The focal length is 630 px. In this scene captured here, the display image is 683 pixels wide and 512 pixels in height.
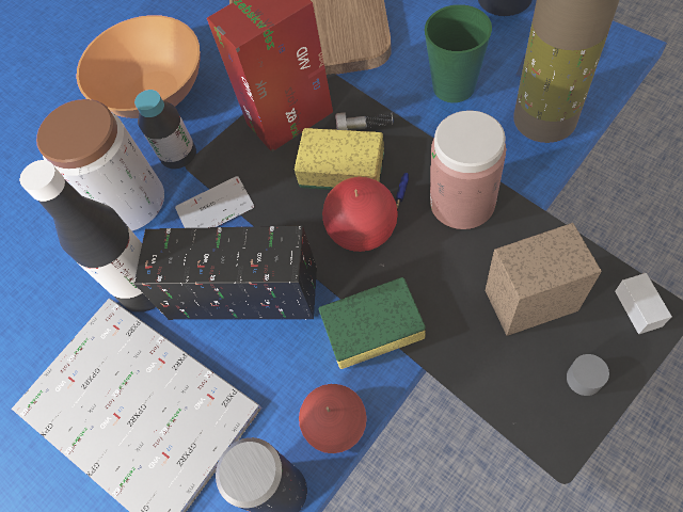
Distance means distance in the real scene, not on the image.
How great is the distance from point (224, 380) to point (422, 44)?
51.5 centimetres

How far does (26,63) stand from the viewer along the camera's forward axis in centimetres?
92.3

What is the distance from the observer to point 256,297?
0.637 metres

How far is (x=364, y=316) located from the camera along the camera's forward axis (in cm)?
64.8

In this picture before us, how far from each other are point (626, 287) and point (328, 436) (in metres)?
0.332

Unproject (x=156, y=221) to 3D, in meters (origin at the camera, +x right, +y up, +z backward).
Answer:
(-0.226, 0.042, -0.771)

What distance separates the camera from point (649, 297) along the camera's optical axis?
0.627 m

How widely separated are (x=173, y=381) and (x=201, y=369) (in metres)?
0.031

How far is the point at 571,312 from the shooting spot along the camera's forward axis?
652 millimetres

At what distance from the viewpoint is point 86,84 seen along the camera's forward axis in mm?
827

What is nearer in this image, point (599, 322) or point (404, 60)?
point (599, 322)

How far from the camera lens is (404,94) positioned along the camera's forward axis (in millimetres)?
818

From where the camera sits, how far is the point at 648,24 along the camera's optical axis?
6.673 feet

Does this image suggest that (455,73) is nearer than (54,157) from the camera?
No

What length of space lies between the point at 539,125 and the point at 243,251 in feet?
1.236

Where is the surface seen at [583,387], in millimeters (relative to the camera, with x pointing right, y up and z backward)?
(230, -125, -600)

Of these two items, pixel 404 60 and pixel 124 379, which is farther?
pixel 404 60
